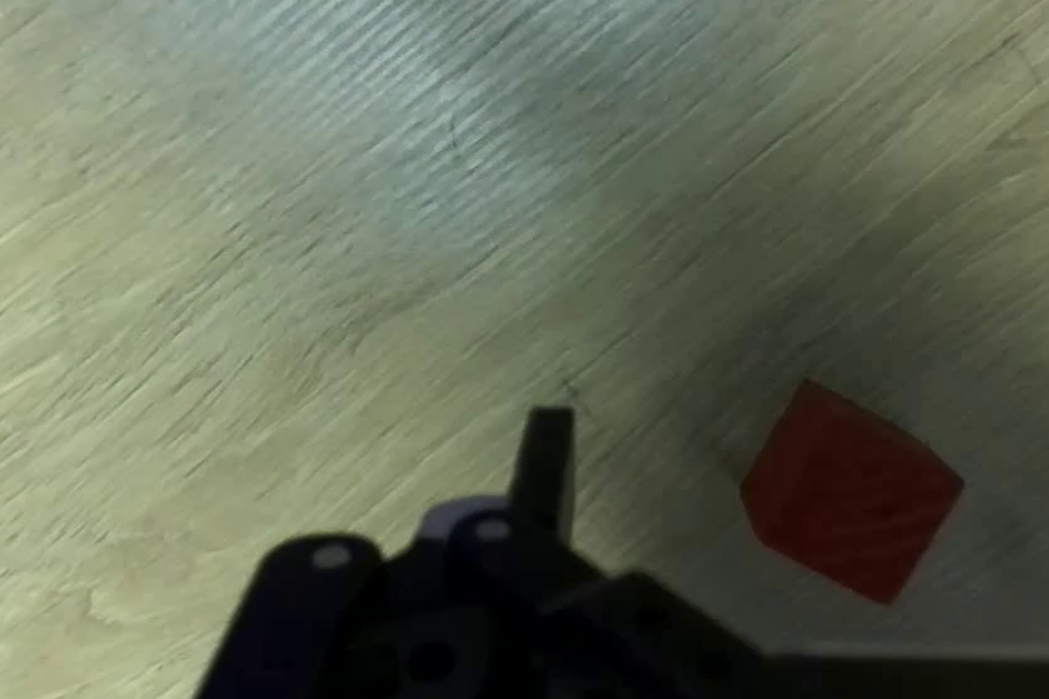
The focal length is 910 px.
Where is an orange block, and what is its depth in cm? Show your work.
Pixel: (852, 490)
Endpoints: (763, 446), (932, 543)
Size in the image = sqrt((932 - 763)^2 + (543 - 446)^2) = 195 px
Actual size ≈ 5.2 cm
Depth = focal length * actual size / size in the image = 910 * 5.2 / 195 = 24.3 cm
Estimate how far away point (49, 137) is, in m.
0.248
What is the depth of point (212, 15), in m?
0.243
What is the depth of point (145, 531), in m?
0.268
